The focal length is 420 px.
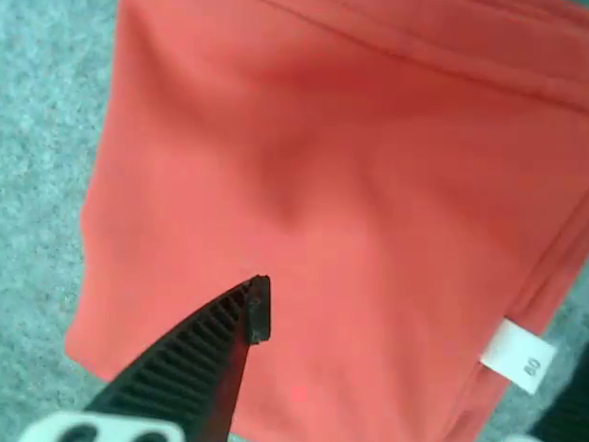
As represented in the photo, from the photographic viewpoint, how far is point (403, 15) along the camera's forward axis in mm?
133

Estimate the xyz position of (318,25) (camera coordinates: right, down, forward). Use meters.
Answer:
(0.008, -0.063, 0.138)

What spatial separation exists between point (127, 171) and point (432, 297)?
124 mm

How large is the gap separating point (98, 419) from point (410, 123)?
119mm

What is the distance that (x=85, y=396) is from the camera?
196mm

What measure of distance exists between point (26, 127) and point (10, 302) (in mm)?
79

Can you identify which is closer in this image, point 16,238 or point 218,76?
point 218,76

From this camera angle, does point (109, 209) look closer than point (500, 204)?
No

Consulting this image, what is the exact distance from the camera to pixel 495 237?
0.481ft

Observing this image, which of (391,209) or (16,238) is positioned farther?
(16,238)

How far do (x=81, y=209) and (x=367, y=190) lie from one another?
11.2 cm

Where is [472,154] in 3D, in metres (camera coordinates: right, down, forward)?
(0.059, -0.022, 0.140)

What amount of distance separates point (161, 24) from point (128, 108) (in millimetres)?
32

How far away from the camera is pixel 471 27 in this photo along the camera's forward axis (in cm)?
13.0

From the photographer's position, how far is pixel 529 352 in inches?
6.12

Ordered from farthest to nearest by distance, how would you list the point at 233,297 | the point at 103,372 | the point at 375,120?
the point at 103,372 → the point at 375,120 → the point at 233,297

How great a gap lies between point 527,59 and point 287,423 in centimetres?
16.4

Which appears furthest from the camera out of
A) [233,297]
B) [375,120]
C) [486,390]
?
[486,390]

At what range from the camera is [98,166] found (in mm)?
164

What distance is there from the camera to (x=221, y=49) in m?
0.145

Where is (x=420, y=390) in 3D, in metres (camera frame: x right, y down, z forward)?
(0.050, 0.067, 0.168)

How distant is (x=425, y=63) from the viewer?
135mm

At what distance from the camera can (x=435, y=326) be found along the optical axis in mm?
160
